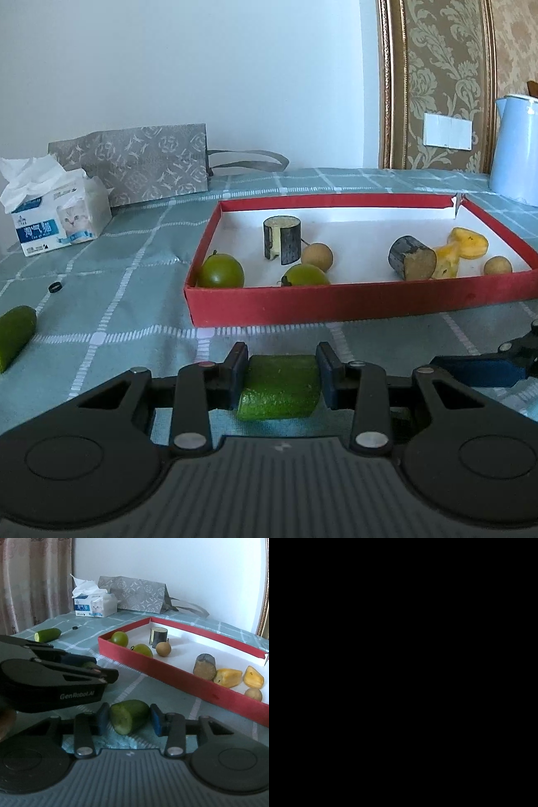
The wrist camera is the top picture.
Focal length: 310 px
[INFO] pixel x=477, y=96 observed depth: 25.5 in
[INFO] estimated depth of pixel x=481, y=337: 7.3 in
[INFO] the red cardboard tray at x=367, y=295 camera distance: 7.9 in
[INFO] farther item, pixel x=120, y=75 vs pixel x=130, y=381: pixel x=120, y=75
[INFO] deeper object, pixel x=403, y=325 vs pixel x=387, y=136: pixel x=387, y=136
[INFO] pixel x=304, y=152 distance to camera: 31.1 in
